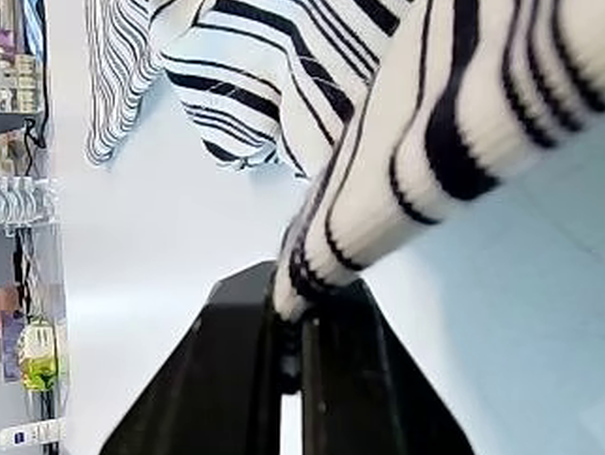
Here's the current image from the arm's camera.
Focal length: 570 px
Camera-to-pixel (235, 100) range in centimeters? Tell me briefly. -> The camera sees pixel (235, 100) at a depth of 16 centimeters.
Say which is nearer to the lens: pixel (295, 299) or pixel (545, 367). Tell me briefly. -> Between pixel (295, 299) and pixel (545, 367), the one more in the foreground is pixel (295, 299).
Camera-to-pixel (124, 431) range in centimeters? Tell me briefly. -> Relative to the camera, pixel (124, 431) sits at a depth of 6 centimeters.
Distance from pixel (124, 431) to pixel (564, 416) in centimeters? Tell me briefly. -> The 3D distance between pixel (564, 416) and pixel (124, 431) comes to 8 centimeters.
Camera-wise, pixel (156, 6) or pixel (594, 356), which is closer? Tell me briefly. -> For pixel (156, 6) versus pixel (594, 356), closer to the camera is pixel (594, 356).
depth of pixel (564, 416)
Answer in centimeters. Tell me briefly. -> The distance between the lens and pixel (564, 416) is 10 centimeters.
